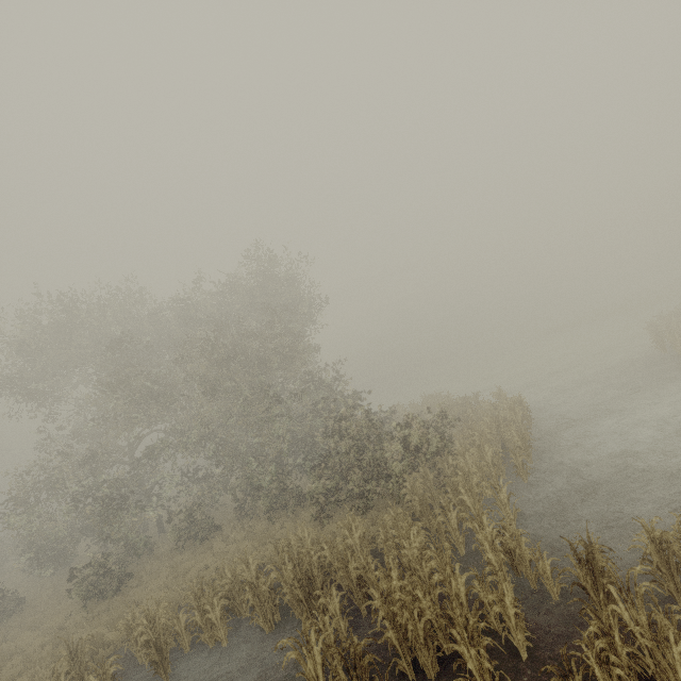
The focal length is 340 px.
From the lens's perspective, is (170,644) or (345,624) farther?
(170,644)

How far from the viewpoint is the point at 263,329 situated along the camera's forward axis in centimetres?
2134

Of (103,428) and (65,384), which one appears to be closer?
(65,384)

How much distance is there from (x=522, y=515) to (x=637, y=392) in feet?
41.7

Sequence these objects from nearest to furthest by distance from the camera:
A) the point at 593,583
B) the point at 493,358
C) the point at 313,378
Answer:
the point at 593,583 < the point at 313,378 < the point at 493,358

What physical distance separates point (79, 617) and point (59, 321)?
15.6 meters

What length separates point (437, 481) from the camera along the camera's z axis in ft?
45.7

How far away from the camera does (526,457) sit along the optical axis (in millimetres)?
13414

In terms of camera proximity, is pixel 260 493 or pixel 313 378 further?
pixel 313 378

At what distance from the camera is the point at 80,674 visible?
9602mm

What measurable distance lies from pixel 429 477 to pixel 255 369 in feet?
33.2

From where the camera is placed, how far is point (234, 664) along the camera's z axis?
31.2ft

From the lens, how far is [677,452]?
11805 millimetres

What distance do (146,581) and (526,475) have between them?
1811 centimetres

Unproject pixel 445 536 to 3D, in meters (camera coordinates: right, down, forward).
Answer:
(3.32, 6.23, 10.80)

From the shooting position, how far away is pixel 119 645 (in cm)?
1238

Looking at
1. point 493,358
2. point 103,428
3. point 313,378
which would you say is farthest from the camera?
point 493,358

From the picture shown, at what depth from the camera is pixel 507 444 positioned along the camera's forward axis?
53.6ft

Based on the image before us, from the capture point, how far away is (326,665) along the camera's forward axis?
8328 mm

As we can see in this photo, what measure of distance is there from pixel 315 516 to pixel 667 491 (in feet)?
42.3

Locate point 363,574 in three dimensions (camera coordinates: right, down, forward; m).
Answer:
(0.64, 6.58, 9.59)

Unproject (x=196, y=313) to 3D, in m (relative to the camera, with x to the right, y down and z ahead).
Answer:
(-9.45, -1.78, 22.33)
